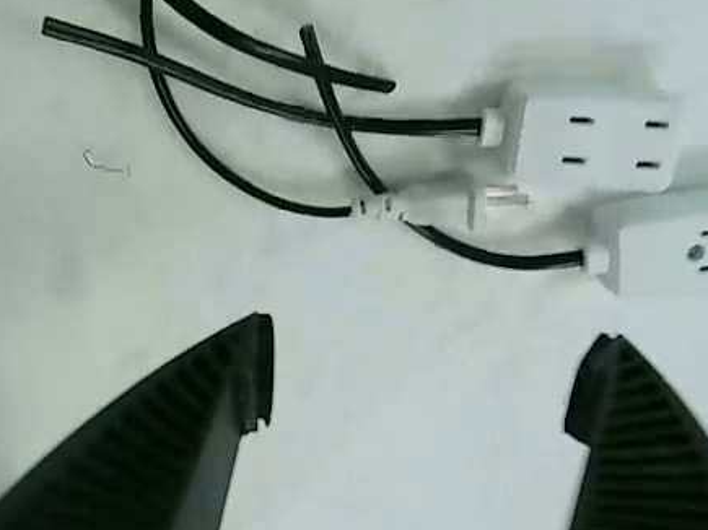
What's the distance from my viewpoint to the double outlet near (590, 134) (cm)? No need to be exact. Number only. 21
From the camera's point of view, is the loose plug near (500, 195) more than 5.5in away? Yes
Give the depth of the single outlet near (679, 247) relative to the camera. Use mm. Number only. 230
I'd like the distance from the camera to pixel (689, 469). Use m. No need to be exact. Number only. 0.09
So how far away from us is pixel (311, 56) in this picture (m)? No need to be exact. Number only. 0.20
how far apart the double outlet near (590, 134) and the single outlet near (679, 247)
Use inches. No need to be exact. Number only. 2
